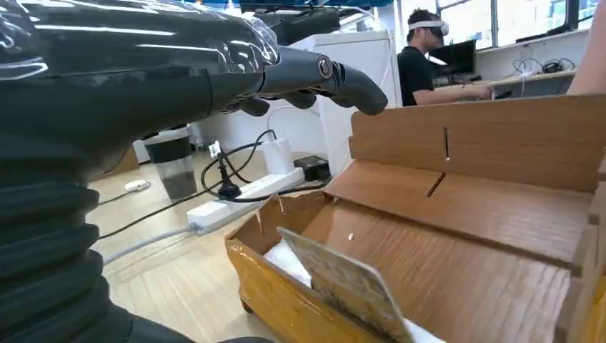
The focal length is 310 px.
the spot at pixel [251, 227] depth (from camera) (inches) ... 9
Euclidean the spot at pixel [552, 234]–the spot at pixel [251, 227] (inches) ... 7
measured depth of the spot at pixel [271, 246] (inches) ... 10
